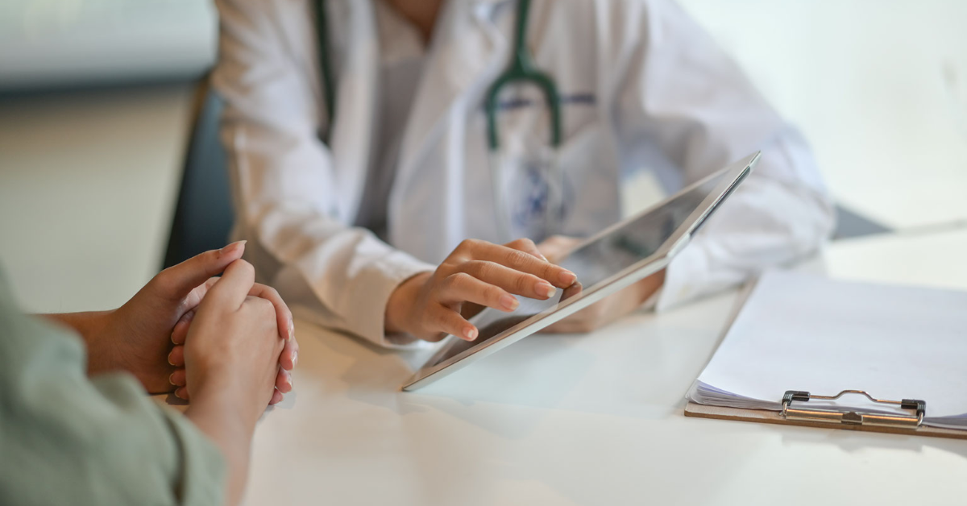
For this image, is the camera closer to the spot at pixel (895, 269) or not, when compared with the metal clip on clipboard @ (852, 415)? (yes/no)
no
Tell which is farther away: the spot at pixel (934, 386) or the spot at pixel (82, 434).
The spot at pixel (934, 386) is more distant.
Which of the tablet @ (595, 272) and the spot at pixel (715, 263) is the camera farther from?
The spot at pixel (715, 263) is the farther one.
